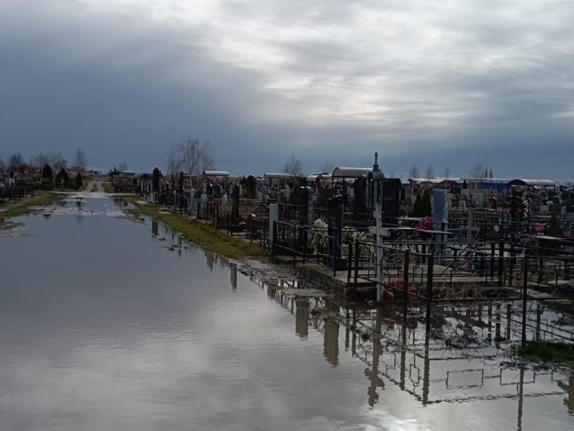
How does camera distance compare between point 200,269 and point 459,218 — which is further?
point 459,218

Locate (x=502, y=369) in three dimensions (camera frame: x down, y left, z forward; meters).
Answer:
(1.79, -2.50, 7.03)

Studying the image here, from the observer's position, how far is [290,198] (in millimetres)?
33438

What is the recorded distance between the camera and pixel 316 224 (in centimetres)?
1695

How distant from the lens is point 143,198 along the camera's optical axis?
5791cm

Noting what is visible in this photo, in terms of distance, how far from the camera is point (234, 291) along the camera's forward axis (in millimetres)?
11742

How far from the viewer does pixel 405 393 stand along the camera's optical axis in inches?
244

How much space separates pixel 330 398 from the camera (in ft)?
19.5

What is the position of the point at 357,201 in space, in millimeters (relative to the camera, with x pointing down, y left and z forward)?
(-559, -2852, 24406)

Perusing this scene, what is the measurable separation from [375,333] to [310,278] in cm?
466

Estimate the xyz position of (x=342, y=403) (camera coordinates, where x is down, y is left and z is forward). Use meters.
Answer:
(1.81, -0.54, 5.82)

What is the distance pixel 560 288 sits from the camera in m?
11.4

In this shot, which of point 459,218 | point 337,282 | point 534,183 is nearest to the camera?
point 337,282

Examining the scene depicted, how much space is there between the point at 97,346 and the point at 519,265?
425 inches

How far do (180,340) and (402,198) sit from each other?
105 ft

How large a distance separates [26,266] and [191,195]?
68.3 ft

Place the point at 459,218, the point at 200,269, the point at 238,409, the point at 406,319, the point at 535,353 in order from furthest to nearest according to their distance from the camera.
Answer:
the point at 459,218
the point at 200,269
the point at 406,319
the point at 535,353
the point at 238,409

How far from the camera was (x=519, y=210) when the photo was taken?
21078mm

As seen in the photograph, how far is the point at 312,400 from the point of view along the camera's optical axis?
586 centimetres

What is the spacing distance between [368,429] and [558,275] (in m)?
8.68

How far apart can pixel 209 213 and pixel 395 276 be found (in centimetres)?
1921

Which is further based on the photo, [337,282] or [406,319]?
[337,282]

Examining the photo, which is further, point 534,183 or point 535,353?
point 534,183
